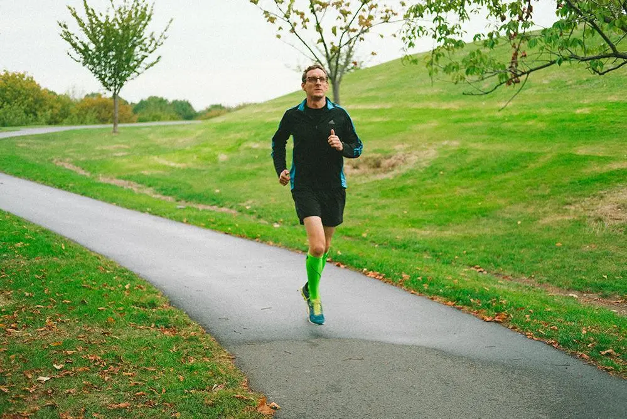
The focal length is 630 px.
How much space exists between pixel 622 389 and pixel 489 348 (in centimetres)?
123

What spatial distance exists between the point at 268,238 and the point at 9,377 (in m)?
7.50

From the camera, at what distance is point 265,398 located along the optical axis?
15.0 ft

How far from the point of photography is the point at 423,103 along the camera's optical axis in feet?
98.3

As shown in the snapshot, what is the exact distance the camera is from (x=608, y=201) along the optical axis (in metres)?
13.8

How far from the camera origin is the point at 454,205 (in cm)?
1614

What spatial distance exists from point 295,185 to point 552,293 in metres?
5.27

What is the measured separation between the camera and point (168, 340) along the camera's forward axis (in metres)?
5.87

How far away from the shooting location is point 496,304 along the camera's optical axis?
7.54 metres

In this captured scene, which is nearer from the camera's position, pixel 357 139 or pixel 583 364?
pixel 583 364

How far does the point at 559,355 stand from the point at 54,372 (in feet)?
14.4

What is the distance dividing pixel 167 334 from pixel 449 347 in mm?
2707

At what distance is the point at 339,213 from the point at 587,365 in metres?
2.74

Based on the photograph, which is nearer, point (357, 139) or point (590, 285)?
point (357, 139)

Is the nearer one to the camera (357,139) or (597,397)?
(597,397)

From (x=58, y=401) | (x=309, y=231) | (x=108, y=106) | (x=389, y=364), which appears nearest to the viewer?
(x=58, y=401)

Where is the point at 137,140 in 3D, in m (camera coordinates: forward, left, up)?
(35.06, 9.89, 3.86)

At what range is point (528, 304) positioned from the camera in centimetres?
772

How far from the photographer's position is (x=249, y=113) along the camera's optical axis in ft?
137

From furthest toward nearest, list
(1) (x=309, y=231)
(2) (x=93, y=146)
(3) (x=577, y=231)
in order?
(2) (x=93, y=146), (3) (x=577, y=231), (1) (x=309, y=231)

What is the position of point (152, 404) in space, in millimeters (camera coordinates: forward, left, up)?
(4465, 1148, -1397)

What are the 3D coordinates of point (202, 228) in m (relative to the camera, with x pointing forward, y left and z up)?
(13.66, 2.43, -0.40)

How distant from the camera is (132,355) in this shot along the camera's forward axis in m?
5.43
